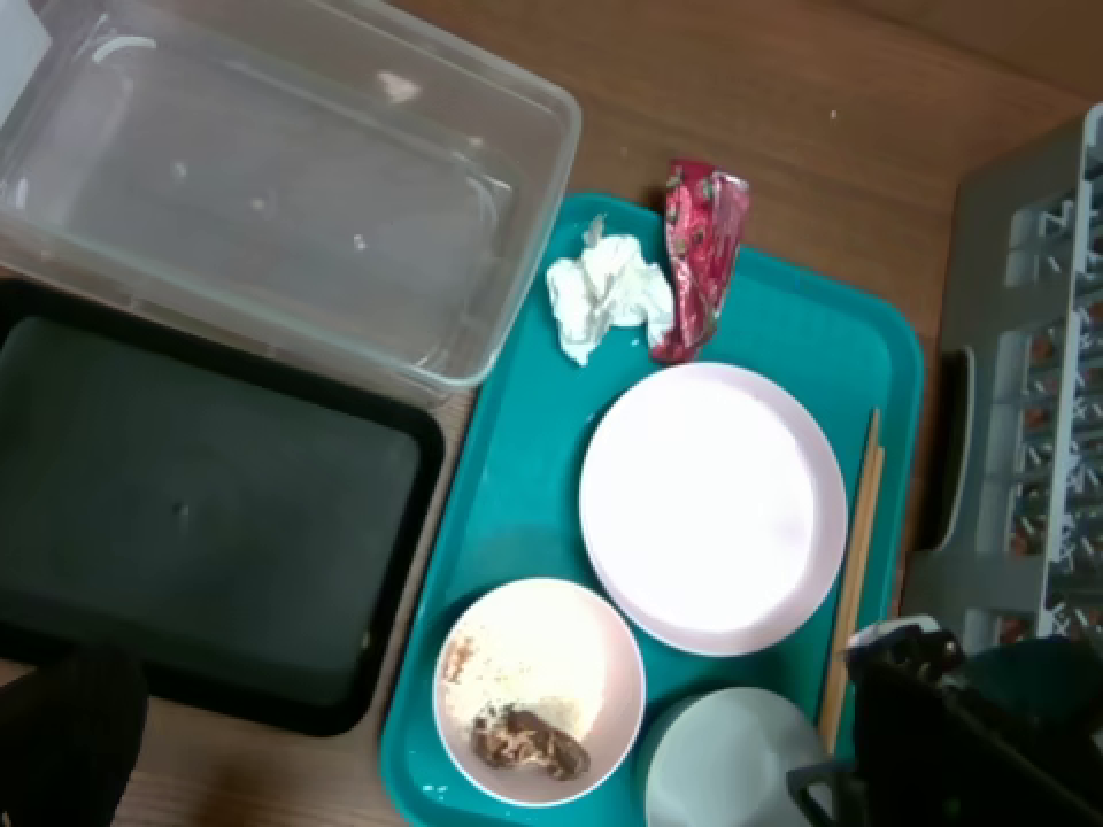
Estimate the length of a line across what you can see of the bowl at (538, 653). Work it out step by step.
True size ≈ 11.9 cm
Opposite edges: (435, 692), (644, 692)
Size in the image = 644 - 435 = 209 px
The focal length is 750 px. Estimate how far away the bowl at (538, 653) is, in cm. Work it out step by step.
Depth = focal length · true size / size in the image = 750 · 11.9 / 209 = 42.7 cm
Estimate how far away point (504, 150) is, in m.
0.473
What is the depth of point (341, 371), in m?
0.402
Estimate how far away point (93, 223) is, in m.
0.443
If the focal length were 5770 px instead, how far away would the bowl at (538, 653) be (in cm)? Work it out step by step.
Depth = focal length · true size / size in the image = 5770 · 11.9 / 209 = 328.5 cm
